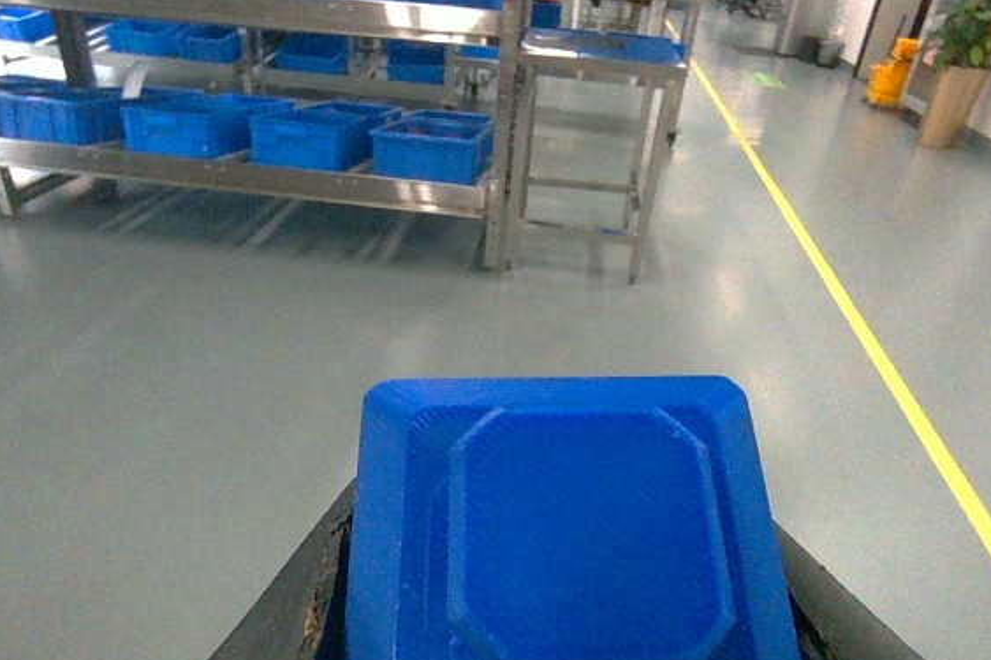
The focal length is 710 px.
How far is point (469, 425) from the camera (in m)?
0.072
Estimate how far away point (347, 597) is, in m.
0.071
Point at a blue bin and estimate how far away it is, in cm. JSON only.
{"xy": [567, 579], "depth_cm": 6.5}
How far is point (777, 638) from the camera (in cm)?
7.0
